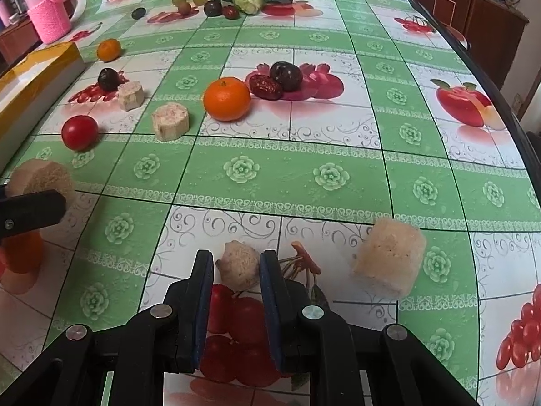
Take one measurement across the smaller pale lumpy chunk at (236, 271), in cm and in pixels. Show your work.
Actual size ≈ 2.4 cm
Endpoints: (229, 287), (249, 245)
Apparent size = sqrt((249 - 229)^2 + (287 - 245)^2) = 47 px
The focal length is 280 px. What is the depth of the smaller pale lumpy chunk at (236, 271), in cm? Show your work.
Distance from the camera = focal length * actual size / apparent size = 280 * 2.4 / 47 = 14.3 cm
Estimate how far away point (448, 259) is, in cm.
12.3
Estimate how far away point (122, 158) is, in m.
0.202
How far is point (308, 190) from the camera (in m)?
0.165
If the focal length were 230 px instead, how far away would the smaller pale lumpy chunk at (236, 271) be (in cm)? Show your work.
Distance from the camera = focal length * actual size / apparent size = 230 * 2.4 / 47 = 11.7 cm
